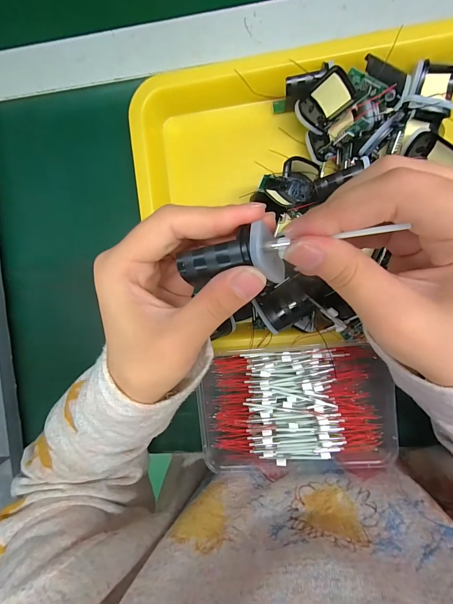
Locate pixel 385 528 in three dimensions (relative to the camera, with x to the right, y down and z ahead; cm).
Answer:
(10.5, 15.0, 19.8)

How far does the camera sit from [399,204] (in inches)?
3.79

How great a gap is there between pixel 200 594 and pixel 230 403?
0.14 meters

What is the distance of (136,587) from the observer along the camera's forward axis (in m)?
0.18

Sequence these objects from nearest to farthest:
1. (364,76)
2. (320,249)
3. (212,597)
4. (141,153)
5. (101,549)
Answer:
(320,249)
(212,597)
(101,549)
(364,76)
(141,153)

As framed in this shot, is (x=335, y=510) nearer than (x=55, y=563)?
No

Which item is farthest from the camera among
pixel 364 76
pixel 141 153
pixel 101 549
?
pixel 141 153

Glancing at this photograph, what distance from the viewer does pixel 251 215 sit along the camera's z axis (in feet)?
0.41

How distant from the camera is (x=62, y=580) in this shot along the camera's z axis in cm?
18.4

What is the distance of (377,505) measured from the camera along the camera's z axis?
0.21 m

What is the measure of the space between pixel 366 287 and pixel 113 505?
26.9 centimetres

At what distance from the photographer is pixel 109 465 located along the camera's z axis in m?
0.22

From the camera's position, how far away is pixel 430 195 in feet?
0.30

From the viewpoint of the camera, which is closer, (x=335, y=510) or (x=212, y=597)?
(x=212, y=597)

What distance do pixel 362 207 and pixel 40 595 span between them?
270 millimetres

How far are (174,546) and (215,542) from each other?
0.03 m

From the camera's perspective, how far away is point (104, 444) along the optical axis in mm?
202

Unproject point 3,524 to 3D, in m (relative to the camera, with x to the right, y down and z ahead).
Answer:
(-0.166, 0.166, 0.222)

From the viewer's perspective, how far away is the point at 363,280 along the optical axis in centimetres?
11.4

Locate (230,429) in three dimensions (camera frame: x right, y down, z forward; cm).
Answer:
(0.4, 12.5, 29.1)

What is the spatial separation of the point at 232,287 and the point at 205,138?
0.771ft

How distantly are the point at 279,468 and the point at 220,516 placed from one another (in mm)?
67

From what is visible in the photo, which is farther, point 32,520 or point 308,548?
point 32,520
